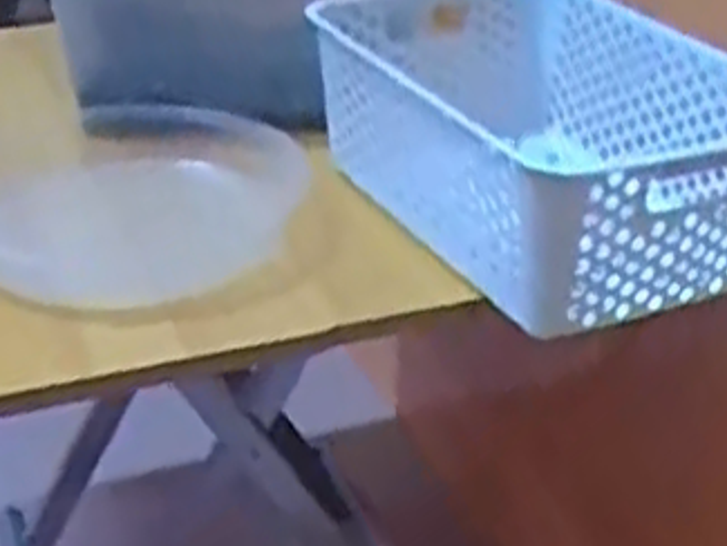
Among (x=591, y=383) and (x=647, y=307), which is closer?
(x=647, y=307)

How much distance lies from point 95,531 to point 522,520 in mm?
391

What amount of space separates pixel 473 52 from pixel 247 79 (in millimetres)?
167

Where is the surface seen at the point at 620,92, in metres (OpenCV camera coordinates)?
(0.175, -0.123, 0.900)

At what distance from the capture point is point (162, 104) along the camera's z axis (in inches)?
37.20

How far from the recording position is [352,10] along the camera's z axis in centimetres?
87.1

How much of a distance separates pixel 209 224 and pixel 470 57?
0.762 feet

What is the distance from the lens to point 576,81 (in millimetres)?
927

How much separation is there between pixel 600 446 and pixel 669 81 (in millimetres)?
370

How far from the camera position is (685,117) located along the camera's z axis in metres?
0.847

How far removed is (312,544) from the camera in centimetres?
109.9

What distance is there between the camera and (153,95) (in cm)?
93.6

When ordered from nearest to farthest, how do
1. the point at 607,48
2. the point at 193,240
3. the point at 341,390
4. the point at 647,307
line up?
the point at 647,307 < the point at 607,48 < the point at 193,240 < the point at 341,390

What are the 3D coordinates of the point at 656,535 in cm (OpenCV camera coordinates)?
(23.8, 21.4, 107.5)

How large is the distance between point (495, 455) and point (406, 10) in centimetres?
42.5

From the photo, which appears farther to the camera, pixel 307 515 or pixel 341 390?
pixel 341 390

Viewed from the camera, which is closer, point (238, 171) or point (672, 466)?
point (238, 171)

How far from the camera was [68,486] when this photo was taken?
1.194 meters

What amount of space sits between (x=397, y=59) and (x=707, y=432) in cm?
40.4

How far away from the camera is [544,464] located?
1.127m

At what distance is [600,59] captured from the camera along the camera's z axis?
908 millimetres

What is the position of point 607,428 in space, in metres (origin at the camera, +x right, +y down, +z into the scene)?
(0.204, 0.130, 1.109)

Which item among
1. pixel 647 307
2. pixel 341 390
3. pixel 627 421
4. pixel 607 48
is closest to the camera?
pixel 647 307
